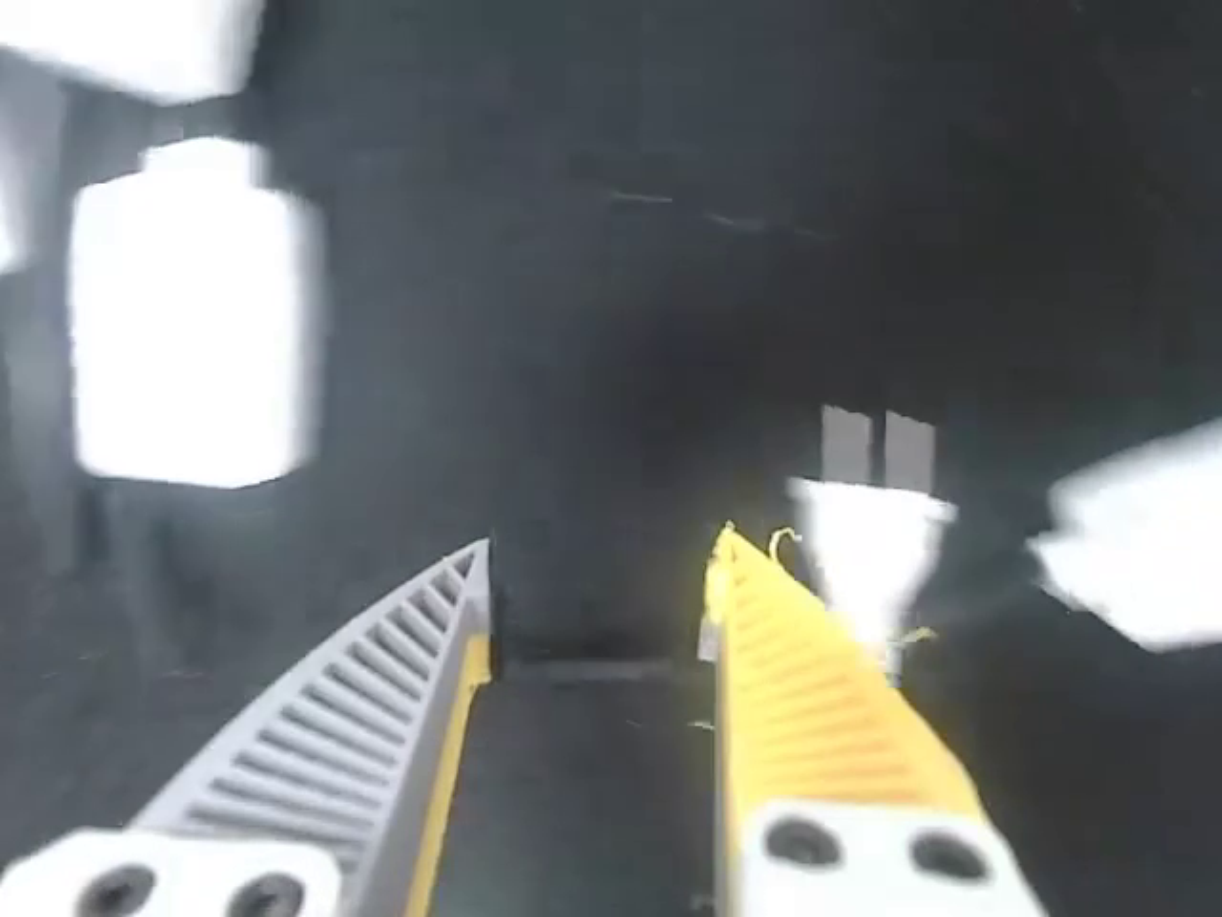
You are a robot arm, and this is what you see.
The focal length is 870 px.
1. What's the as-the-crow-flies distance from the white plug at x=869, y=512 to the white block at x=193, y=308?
5.4 inches
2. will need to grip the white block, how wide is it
1.8 inches
